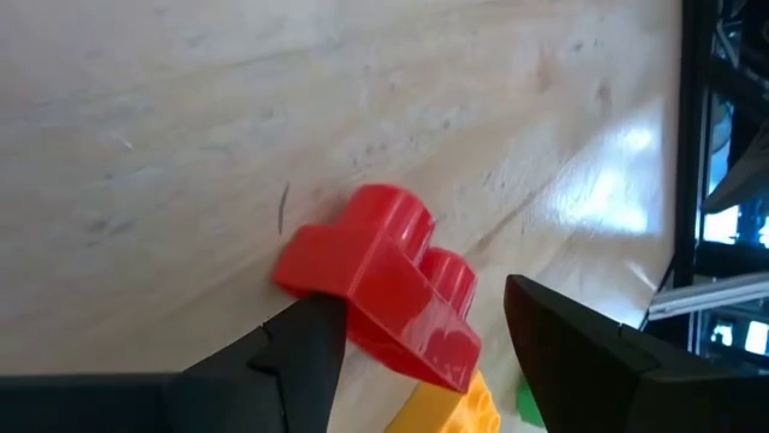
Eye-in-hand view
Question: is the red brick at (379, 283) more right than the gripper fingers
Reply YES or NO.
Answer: NO.

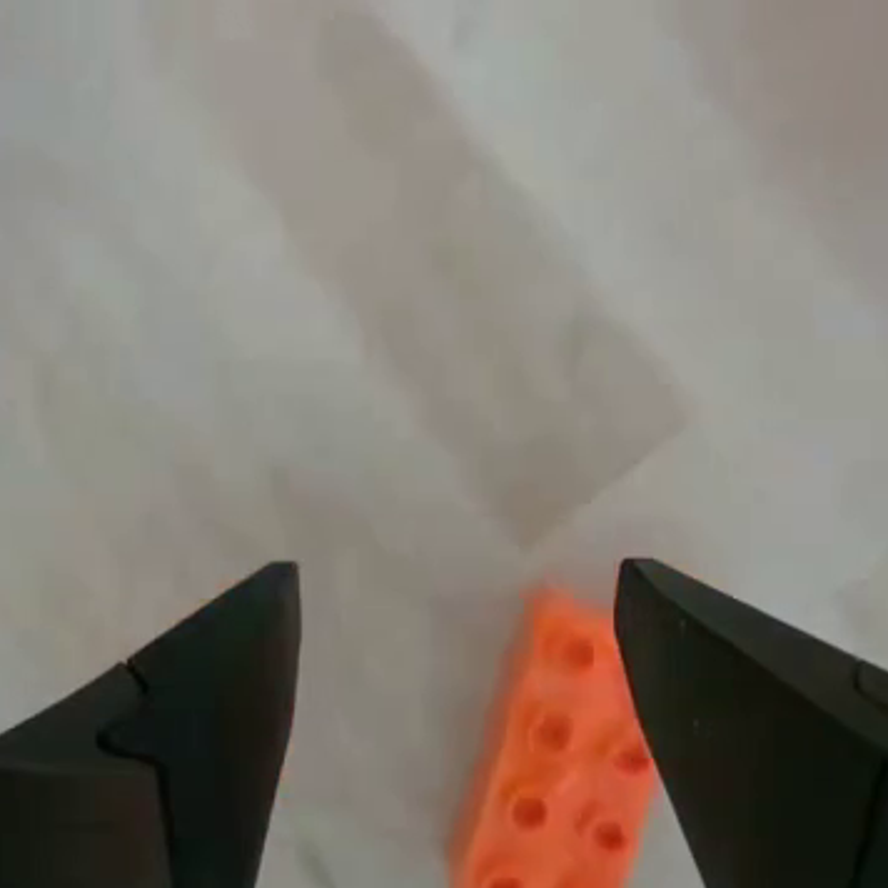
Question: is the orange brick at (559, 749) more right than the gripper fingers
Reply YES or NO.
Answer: YES.

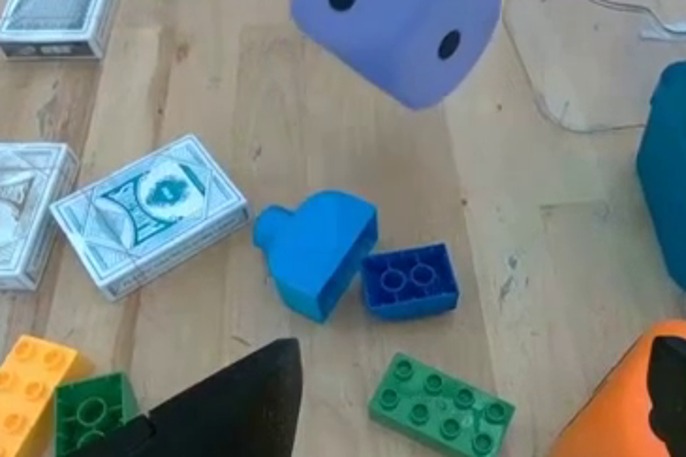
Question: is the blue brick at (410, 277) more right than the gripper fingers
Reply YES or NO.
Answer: NO.

